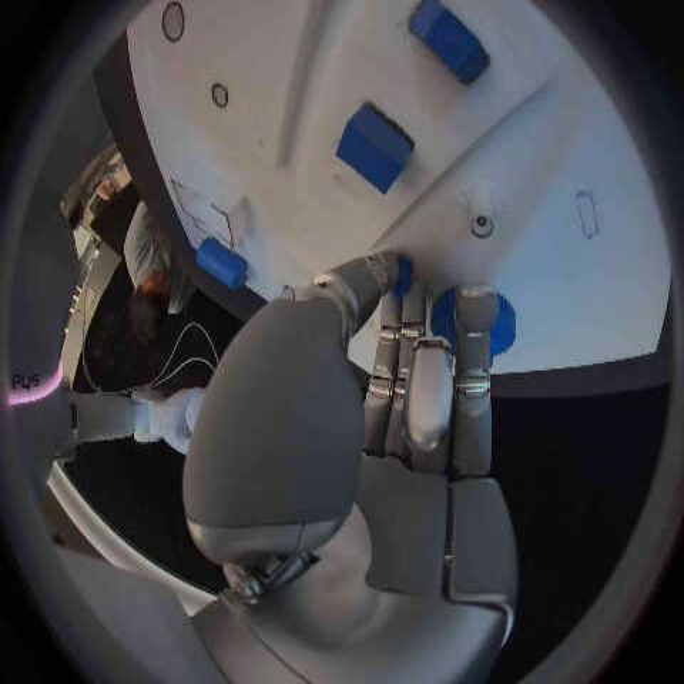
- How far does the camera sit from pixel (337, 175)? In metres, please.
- Somewhere near 0.080 metres.
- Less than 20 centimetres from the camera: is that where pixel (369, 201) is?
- Yes.
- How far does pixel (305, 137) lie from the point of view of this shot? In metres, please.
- Estimated at 0.069 metres.
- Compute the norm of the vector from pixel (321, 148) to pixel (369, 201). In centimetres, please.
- My estimate is 3.1 centimetres.
